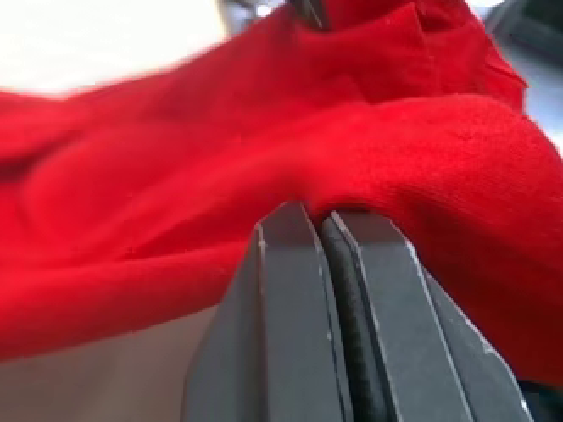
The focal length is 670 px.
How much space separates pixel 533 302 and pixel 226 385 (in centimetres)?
5.8

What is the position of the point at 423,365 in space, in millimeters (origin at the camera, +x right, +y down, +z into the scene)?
(13, 14, 64)

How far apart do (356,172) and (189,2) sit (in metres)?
0.402

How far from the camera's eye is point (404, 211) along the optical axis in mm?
95

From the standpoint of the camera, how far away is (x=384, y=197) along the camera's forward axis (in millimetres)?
94

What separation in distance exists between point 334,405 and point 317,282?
15mm

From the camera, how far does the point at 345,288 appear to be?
7.4cm

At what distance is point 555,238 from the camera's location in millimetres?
100

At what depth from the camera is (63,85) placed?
0.347m

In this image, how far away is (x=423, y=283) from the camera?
72 mm

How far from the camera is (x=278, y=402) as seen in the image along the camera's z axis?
0.061 meters

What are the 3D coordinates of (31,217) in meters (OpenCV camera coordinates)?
(-0.095, 0.003, 0.249)

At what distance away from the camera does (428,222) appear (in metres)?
0.096

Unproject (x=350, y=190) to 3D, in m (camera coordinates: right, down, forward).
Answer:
(0.009, -0.003, 0.095)

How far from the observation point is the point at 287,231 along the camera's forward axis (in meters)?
0.080

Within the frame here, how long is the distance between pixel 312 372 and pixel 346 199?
36 mm

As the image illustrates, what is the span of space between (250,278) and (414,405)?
22 mm
